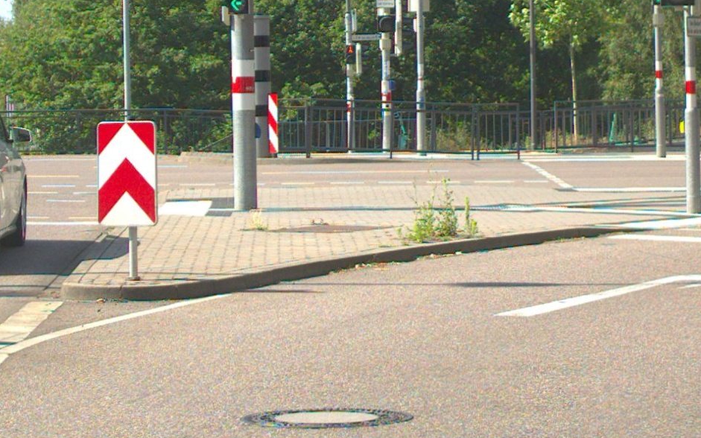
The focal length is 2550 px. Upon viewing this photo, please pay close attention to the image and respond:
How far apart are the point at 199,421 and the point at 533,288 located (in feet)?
25.4

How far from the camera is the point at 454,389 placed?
12.9 m

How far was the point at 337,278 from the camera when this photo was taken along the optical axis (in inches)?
804

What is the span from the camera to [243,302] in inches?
723

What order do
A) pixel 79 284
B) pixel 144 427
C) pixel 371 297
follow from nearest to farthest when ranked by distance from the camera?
1. pixel 144 427
2. pixel 371 297
3. pixel 79 284

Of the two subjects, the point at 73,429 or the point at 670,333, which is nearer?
the point at 73,429

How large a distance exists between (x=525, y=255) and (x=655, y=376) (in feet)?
30.0

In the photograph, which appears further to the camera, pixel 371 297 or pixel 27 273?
pixel 27 273

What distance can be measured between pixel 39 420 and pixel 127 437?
803mm

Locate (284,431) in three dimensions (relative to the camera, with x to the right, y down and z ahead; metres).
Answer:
(-0.30, 0.94, 11.40)

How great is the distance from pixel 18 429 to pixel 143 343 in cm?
388

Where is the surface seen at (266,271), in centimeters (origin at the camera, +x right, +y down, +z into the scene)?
(-64, 40, 1960)

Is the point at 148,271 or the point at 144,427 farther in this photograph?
the point at 148,271

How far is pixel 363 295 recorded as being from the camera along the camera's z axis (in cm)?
1880

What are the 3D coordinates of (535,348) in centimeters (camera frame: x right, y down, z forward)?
(108, 75, 1492)

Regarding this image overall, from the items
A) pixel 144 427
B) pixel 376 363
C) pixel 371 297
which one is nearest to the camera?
pixel 144 427

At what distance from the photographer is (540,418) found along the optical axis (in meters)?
11.9

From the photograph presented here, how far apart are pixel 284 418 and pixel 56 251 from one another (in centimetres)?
1124

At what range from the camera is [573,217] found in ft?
93.0

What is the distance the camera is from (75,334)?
51.5 feet

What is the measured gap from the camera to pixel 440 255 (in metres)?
22.5

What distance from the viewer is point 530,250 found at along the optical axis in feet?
77.2

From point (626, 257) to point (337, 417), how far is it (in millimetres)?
10895
